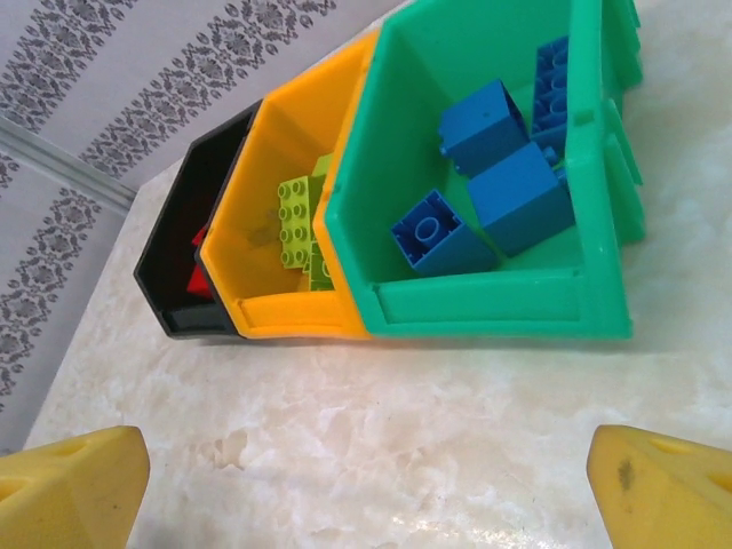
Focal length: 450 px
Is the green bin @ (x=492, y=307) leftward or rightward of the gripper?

Right.

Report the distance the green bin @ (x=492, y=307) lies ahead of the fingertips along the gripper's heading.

About 0.092 m.

